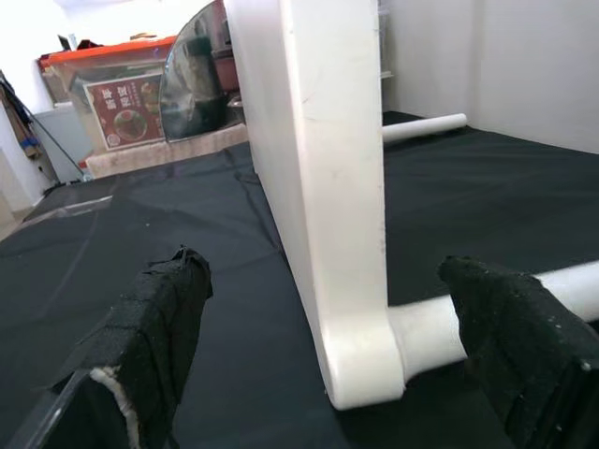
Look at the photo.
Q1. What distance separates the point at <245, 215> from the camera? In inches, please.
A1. It's about 20.7 in away.

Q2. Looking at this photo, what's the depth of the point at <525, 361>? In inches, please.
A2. Estimated at 2.8 in.

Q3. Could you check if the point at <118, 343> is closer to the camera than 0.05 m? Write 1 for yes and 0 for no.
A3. 0

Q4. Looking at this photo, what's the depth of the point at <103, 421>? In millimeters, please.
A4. 59 mm.

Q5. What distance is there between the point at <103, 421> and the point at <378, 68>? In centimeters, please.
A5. ~14.1 cm

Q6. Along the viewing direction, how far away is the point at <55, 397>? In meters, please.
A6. Around 0.054 m.

